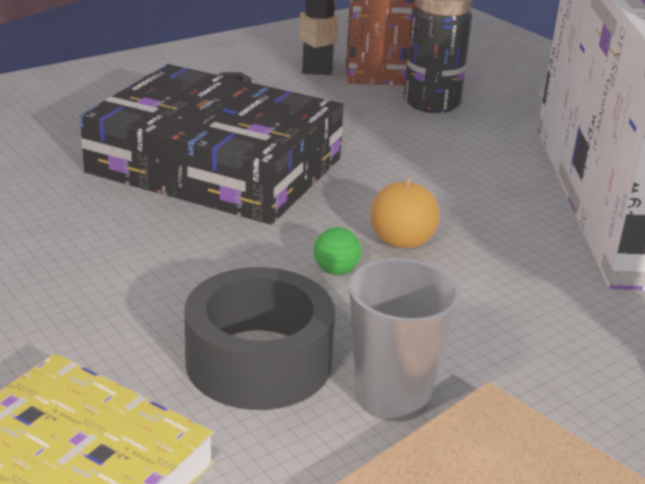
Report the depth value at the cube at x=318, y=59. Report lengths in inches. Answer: Roughly 47.3 inches
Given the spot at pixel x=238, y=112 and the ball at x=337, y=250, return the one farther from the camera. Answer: The spot at pixel x=238, y=112
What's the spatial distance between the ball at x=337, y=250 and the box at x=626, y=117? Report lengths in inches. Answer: Roughly 10.1 inches
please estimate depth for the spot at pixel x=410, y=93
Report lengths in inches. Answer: Roughly 44.3 inches
